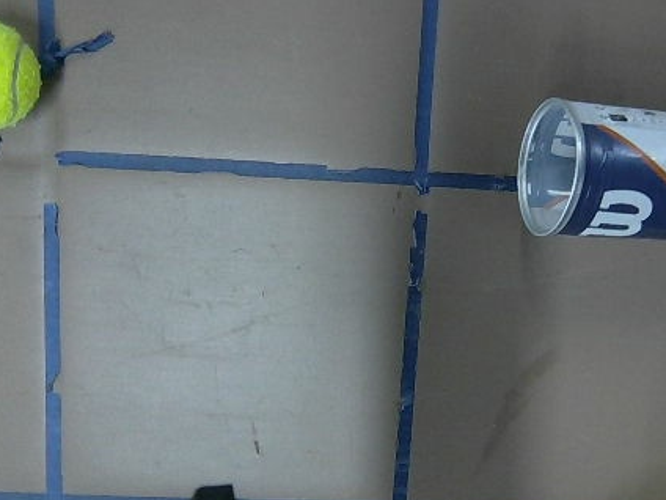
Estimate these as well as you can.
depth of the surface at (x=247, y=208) 48.5 centimetres
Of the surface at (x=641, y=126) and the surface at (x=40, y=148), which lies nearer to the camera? the surface at (x=641, y=126)
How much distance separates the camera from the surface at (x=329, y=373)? 50.6 centimetres
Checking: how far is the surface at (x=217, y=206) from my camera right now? 48.6 centimetres
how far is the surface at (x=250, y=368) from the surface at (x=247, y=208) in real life 11.1 centimetres
